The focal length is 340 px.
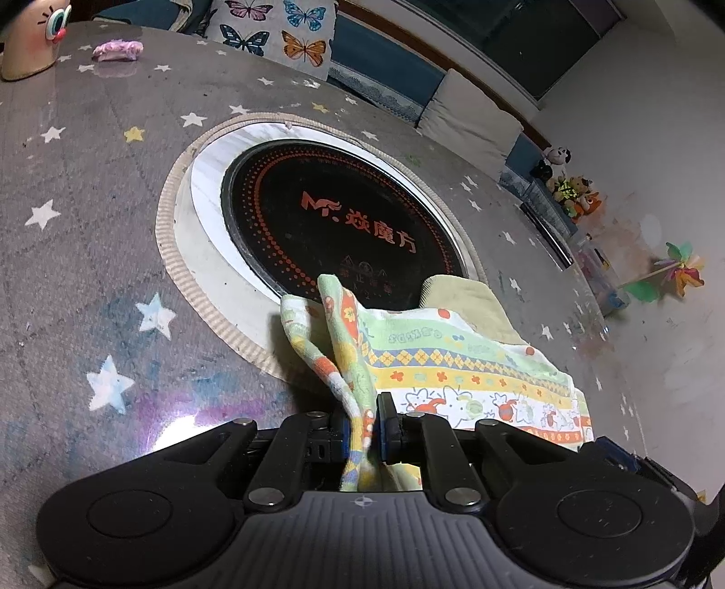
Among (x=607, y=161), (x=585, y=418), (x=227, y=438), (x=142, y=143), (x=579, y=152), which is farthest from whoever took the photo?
(x=579, y=152)

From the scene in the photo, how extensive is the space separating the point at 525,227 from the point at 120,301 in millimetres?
626

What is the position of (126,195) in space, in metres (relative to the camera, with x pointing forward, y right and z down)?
(0.165, -0.153, -0.079)

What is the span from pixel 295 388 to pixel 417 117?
1934 millimetres

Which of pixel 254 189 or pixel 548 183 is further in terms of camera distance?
pixel 548 183

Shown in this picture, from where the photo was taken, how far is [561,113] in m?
2.01

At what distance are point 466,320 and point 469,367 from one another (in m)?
0.06

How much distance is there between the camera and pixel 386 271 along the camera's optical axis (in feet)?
0.87

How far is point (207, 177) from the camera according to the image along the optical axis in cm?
21.4

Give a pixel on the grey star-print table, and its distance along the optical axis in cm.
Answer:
(91, 271), 13.1 cm

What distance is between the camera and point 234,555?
0.04 metres

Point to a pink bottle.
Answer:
(32, 41)

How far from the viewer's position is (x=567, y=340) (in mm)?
402

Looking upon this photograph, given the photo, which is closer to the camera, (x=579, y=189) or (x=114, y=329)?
(x=114, y=329)

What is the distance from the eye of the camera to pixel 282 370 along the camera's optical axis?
0.549 ft

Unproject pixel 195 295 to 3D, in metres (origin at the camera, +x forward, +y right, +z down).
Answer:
(0.162, -0.090, -0.012)

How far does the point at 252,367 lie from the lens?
0.16m

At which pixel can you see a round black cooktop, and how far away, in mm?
[340,217], 273 mm

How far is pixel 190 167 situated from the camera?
20.8 centimetres

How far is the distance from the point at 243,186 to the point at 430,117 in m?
1.75
